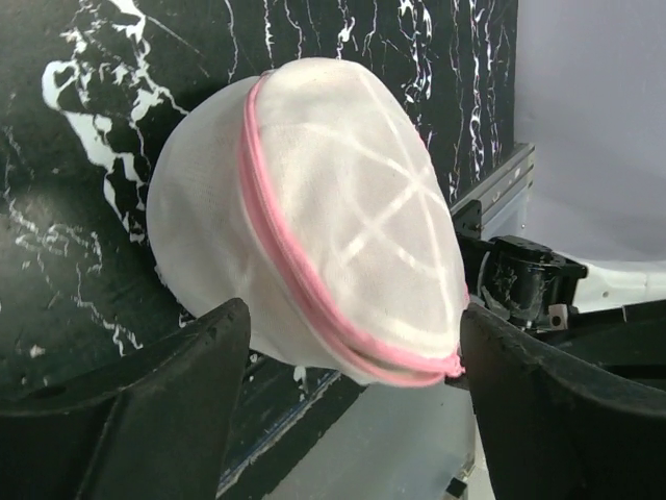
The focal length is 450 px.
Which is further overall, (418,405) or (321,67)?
(418,405)

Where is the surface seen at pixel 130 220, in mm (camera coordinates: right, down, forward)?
(-105, -15, 241)

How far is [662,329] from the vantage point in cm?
18.9

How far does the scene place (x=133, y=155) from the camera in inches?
9.24

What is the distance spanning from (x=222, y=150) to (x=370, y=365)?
0.101 meters

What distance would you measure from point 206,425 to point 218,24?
0.222 m

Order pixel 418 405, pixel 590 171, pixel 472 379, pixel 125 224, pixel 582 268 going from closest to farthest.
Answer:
pixel 472 379 < pixel 125 224 < pixel 582 268 < pixel 418 405 < pixel 590 171

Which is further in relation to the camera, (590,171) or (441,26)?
(590,171)

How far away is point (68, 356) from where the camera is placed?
9.15 inches

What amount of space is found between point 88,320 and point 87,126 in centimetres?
9.6

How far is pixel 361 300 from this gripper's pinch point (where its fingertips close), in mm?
21

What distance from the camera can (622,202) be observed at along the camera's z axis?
2.011 feet

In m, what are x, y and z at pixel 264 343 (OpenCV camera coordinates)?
(-0.030, 0.041, 0.200)

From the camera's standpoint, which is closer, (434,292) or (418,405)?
(434,292)

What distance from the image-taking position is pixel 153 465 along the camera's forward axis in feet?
0.273

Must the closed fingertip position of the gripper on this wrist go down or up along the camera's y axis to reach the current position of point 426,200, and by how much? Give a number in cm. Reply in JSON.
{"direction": "up", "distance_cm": 4.2}

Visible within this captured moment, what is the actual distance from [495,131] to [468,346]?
19.59 inches

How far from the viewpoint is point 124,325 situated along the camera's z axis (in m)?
0.251

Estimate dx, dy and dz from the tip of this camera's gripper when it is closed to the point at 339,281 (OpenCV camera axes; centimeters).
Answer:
(-0.4, -0.7, 1.8)

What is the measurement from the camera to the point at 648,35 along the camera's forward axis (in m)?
0.505

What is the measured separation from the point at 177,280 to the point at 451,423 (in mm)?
596

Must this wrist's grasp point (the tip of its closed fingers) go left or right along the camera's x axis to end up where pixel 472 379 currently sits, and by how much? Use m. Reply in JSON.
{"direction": "right", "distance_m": 0.035}

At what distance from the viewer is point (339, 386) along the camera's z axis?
424 mm

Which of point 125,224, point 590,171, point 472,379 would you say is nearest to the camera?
point 472,379

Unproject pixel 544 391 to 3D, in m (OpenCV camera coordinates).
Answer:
(0.039, 0.026, 0.080)

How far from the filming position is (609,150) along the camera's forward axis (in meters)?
0.593
